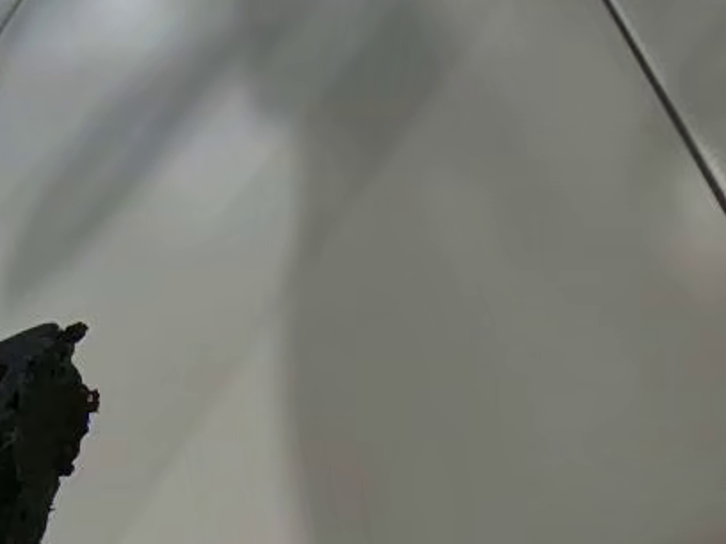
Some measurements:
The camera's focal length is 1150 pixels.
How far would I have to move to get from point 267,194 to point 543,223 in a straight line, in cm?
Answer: ~10.6cm
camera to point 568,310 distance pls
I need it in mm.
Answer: ~301mm
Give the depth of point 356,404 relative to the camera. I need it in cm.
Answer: ~29.0cm
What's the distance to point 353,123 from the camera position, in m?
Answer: ~0.430m
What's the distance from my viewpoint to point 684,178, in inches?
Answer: ~13.4in
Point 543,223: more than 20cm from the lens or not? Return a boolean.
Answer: True
